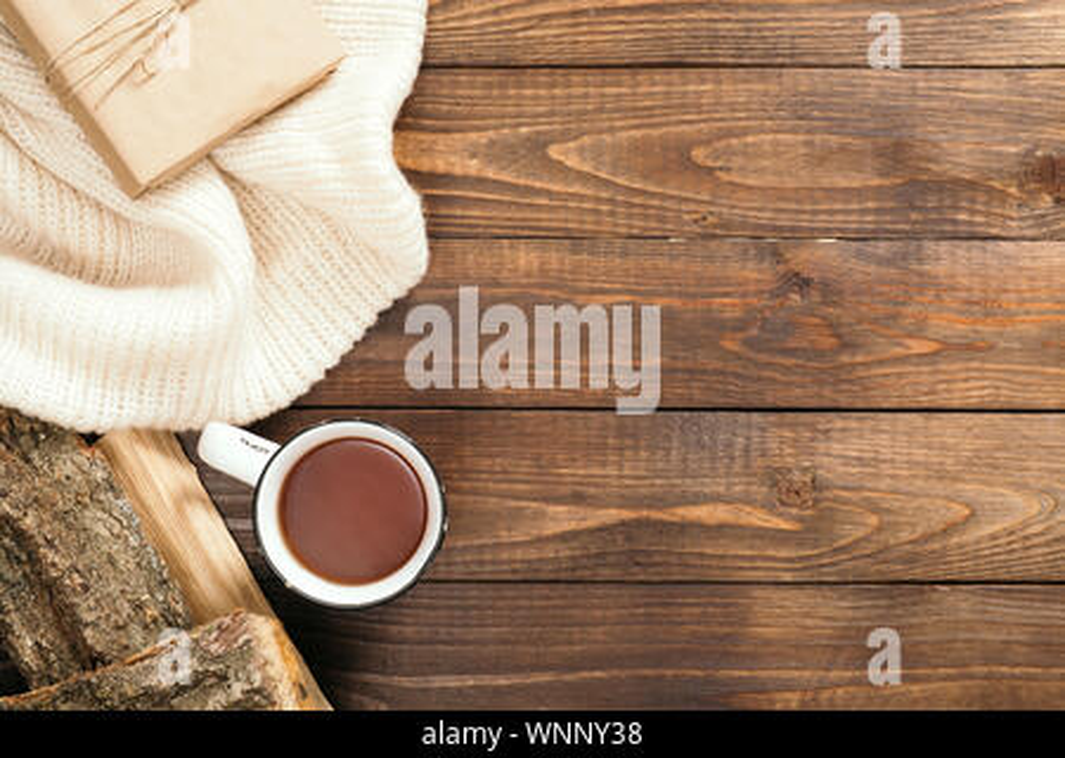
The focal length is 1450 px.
the rim of mug seen at x=403, y=586 grasp width (meters)	0.085
grip width for the white enamel mug seen at x=268, y=503 (meters)	0.079
the dark tea in mug seen at x=353, y=510 width, estimated (meters)	0.066
measured depth of the white enamel mug seen at x=268, y=503 (meters)	0.652
